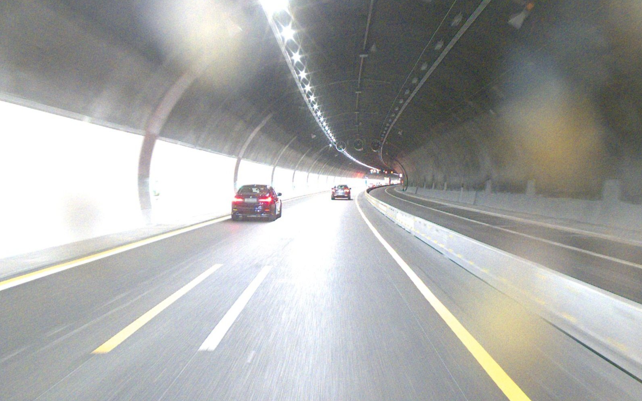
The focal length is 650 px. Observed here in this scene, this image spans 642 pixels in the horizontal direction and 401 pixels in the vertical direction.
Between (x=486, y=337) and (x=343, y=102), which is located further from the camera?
(x=343, y=102)

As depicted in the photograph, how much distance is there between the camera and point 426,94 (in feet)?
141

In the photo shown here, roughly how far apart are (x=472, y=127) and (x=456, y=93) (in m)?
4.90

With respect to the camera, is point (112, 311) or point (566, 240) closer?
point (112, 311)

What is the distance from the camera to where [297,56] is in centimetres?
3075

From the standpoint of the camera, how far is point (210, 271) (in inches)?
460

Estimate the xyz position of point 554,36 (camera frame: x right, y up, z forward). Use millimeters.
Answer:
(7796, 5212, 21377)

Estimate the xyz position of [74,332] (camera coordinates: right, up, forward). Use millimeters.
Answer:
(-2555, -1307, 6909)

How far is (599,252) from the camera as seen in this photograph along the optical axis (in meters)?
14.9

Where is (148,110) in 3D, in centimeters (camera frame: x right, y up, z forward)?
(-572, 285, 2184)

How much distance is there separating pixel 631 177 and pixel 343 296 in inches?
645

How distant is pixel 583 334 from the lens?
6444mm

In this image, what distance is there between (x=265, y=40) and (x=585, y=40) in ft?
40.0

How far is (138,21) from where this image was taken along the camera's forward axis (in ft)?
54.2

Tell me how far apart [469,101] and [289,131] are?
22.4 m

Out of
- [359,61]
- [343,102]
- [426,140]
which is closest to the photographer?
[359,61]

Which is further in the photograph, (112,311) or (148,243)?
(148,243)

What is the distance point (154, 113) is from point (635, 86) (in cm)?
1559

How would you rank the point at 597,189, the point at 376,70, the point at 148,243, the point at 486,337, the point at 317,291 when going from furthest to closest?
the point at 376,70 → the point at 597,189 → the point at 148,243 → the point at 317,291 → the point at 486,337

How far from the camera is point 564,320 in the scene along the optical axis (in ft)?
22.9

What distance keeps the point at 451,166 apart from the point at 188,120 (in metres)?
35.9

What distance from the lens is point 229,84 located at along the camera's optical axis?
93.4ft

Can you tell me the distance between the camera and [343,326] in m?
7.13
